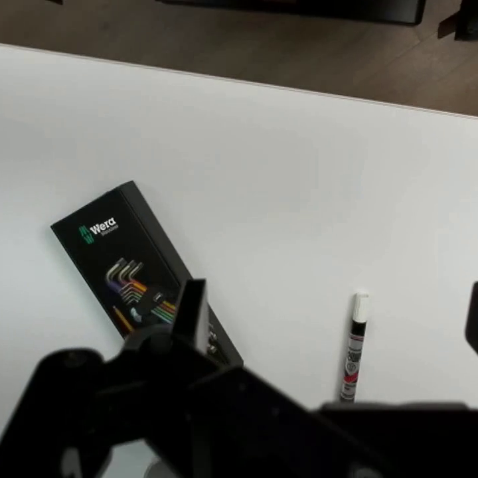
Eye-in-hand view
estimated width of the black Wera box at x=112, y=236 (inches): 4.0
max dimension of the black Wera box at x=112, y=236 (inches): 5.9
